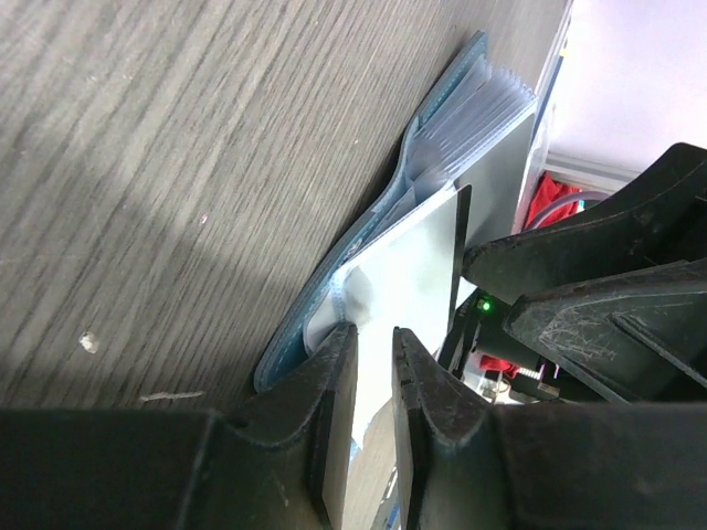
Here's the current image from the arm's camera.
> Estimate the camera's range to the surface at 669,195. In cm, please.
19 cm
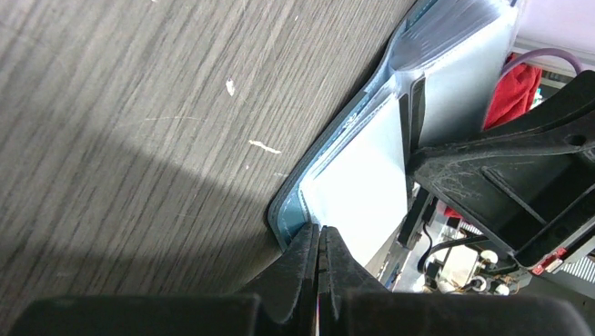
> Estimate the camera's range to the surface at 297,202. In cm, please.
13 cm
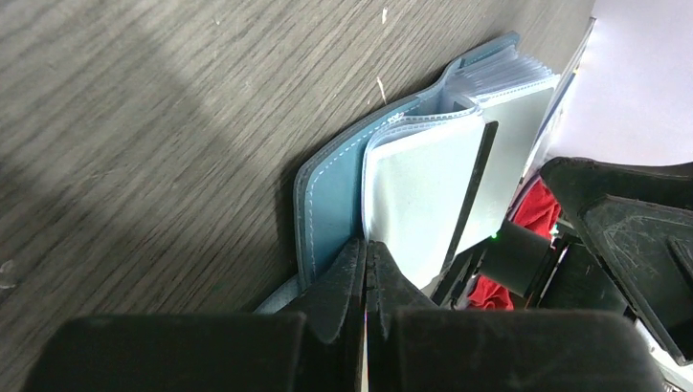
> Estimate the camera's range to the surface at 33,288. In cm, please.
6 cm
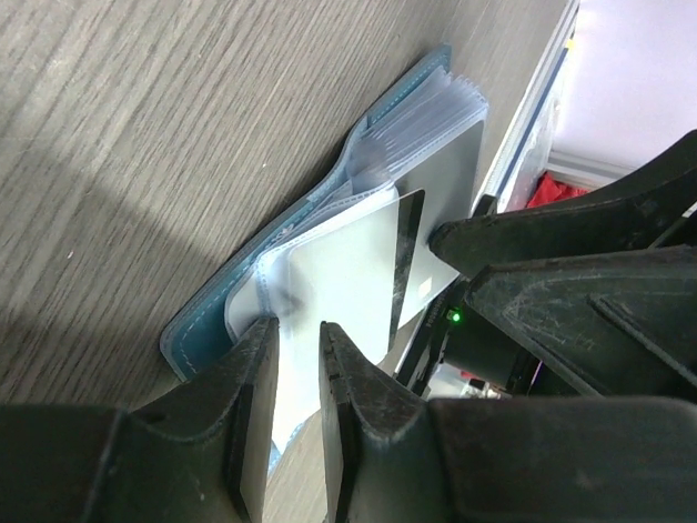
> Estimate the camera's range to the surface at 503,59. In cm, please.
29 cm
